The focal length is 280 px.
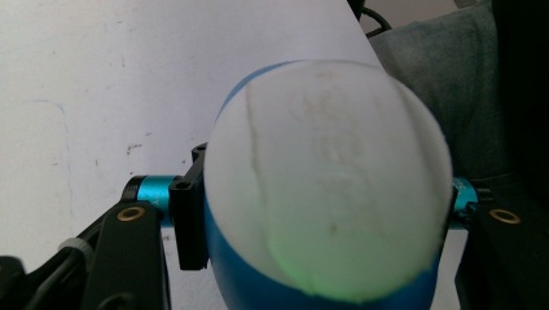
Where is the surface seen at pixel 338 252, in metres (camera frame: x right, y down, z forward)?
(0.016, 0.025, 0.071)

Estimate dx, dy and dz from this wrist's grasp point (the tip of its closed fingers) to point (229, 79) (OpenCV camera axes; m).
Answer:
(-0.052, -0.079, 0.152)

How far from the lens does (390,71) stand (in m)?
0.33

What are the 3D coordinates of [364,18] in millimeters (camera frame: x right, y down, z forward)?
(306, -467, 954)

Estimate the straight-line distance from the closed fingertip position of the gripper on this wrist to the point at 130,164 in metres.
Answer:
0.19

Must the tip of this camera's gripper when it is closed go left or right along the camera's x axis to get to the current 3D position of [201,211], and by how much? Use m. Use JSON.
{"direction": "left", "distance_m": 0.033}

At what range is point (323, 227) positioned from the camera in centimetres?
7.3

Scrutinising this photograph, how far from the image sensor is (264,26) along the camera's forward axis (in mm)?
283

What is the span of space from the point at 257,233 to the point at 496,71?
34.4cm

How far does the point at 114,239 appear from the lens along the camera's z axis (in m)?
0.06

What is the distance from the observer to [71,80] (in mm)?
278

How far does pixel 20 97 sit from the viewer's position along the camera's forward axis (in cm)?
27.6

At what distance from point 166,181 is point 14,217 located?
9.48 inches

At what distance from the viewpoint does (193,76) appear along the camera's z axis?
269mm

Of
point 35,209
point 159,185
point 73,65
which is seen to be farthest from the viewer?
point 73,65

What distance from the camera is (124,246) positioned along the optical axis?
6.2 centimetres

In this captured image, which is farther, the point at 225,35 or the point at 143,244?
the point at 225,35

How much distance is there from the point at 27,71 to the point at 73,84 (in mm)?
55

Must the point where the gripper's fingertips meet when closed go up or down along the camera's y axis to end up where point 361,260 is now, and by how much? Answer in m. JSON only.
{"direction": "down", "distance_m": 0.019}

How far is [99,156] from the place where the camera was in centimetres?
25.0

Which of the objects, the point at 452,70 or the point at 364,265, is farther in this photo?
the point at 452,70

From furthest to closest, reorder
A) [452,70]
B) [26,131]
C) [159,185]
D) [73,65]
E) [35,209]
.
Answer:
[452,70]
[73,65]
[26,131]
[35,209]
[159,185]

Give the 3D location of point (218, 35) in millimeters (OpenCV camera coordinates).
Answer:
(-57, -121, 283)

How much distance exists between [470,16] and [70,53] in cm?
44.6

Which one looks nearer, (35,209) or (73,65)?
(35,209)

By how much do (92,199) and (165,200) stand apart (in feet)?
0.65
